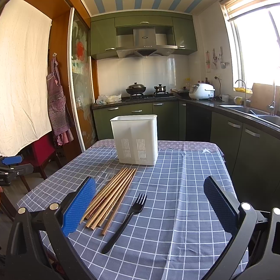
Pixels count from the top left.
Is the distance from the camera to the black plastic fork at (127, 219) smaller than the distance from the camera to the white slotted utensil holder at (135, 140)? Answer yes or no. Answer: Yes.
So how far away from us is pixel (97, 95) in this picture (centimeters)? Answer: About 212.5 centimeters from the camera.
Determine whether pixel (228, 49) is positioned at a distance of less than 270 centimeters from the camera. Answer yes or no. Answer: Yes.
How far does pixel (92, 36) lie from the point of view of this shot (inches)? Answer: Maybe 60.4 inches.
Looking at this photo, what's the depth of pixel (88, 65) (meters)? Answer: Estimated at 1.708 meters.
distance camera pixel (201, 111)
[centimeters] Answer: Depth: 122.2 centimeters.
